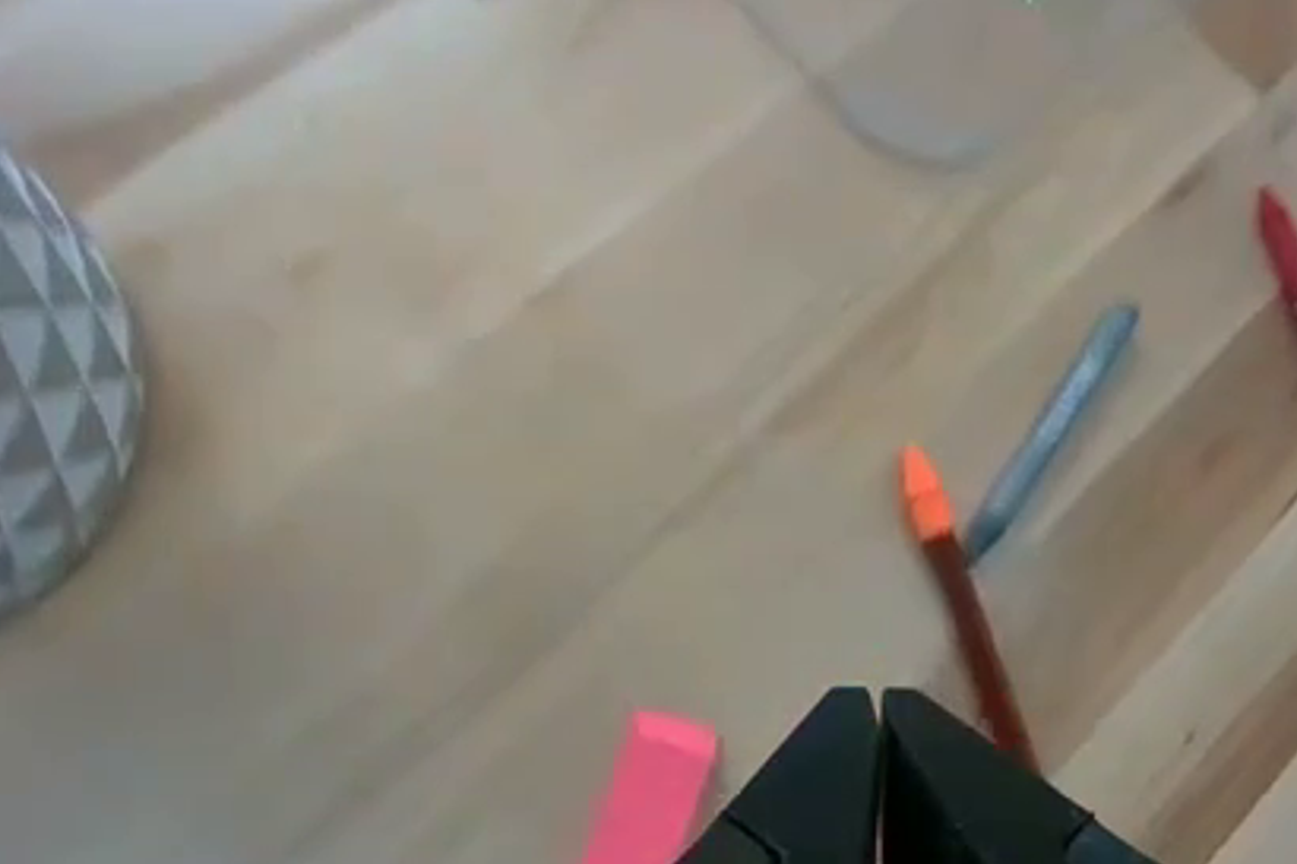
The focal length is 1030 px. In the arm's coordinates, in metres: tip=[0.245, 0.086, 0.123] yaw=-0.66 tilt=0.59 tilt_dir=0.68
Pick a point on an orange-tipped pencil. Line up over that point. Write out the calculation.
Orange-tipped pencil: pixel (966, 602)
Spot straight below the gripper: (755, 776)
Gap right in the picture ≈ 0.053 m
Gap up in the picture ≈ 0.042 m
Picture right, in the arm's axes = (cos(yaw), sin(yaw)) = (cos(-0.66), sin(-0.66)) = (0.790, -0.613)
Picture up, in the arm's axes = (-sin(yaw), cos(yaw)) = (0.613, 0.790)
Move = gap right · picture right + gap up · picture up = 0.053 · (0.790, -0.613) + 0.042 · (0.613, 0.790) = (0.068, 0.001) m
Target = tip + move = (0.245, 0.086) + (0.068, 0.001) = (0.313, 0.087) m
Distance to move = √(0.068² + 0.001²) = 0.068 m
Lined up before moving (within 0.02 m)? 0.068 ≥ 0.02, so no
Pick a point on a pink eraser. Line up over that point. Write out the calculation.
Pink eraser: pixel (640, 814)
Spot straight below the gripper: (755, 776)
Gap right in the picture ≈ -0.027 m
Gap up in the picture ≈ -0.009 m
Picture right, in the arm's axes = (cos(yaw), sin(yaw)) = (cos(-0.66), sin(-0.66)) = (0.790, -0.613)
Picture up, in the arm's axes = (-sin(yaw), cos(yaw)) = (0.613, 0.790)
Move = gap right · picture right + gap up · picture up = -0.027 · (0.790, -0.613) + (-0.009) · (0.613, 0.790) = (-0.027, 0.009) m
Target = tip + move = (0.245, 0.086) + (-0.027, 0.009) = (0.218, 0.095) m
Distance to move = √((-0.027)² + 0.009²) = 0.028 m
Lined up before moving (within 0.02 m)? 0.028 ≥ 0.02, so no
